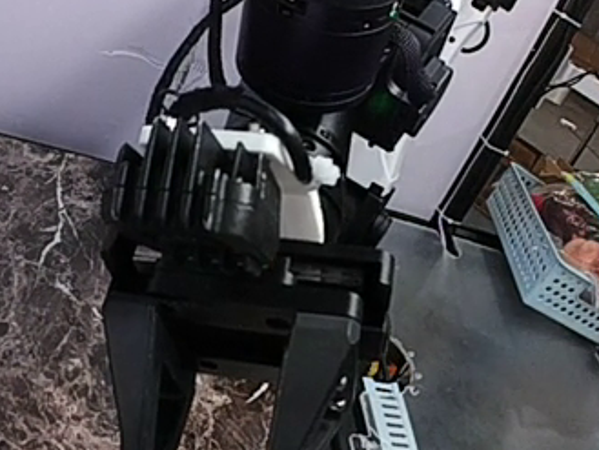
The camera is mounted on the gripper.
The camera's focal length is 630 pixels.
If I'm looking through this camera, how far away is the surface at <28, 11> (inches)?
I'd estimate 25.6 inches.
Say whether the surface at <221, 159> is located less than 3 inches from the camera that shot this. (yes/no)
no
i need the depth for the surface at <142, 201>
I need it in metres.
About 0.126 metres from the camera.
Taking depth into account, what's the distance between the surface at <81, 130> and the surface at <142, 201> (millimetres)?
Straight line: 675 millimetres.
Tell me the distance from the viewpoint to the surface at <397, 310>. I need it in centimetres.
69.1 centimetres, roughly.
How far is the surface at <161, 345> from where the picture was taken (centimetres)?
I'd say 19.6 centimetres.
